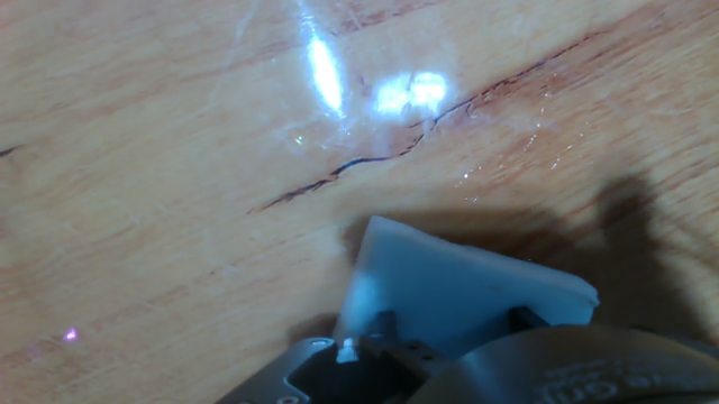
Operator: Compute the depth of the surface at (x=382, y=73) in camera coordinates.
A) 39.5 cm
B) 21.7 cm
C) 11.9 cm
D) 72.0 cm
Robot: B
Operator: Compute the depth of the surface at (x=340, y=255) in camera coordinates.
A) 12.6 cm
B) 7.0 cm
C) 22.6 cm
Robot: C
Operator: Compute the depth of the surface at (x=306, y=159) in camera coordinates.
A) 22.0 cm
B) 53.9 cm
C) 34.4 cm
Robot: A
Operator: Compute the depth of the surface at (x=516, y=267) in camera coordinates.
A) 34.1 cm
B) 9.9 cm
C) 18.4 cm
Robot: C
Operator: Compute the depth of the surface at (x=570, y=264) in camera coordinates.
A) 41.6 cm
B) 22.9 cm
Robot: B
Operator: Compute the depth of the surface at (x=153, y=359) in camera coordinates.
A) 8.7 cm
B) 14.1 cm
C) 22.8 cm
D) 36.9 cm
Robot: C
